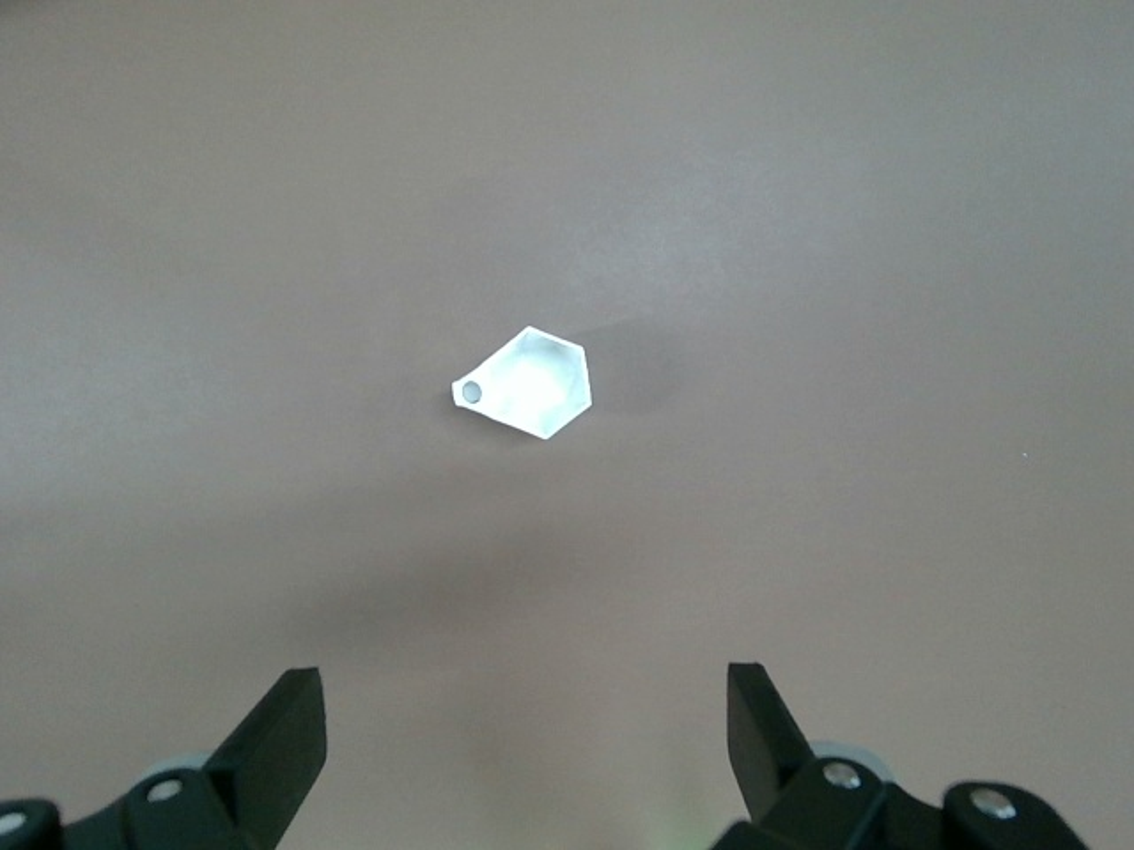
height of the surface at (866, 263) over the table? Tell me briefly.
It's 0.0 cm up.
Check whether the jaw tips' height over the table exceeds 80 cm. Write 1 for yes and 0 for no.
0
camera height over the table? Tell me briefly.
The camera is at 61.7 cm.
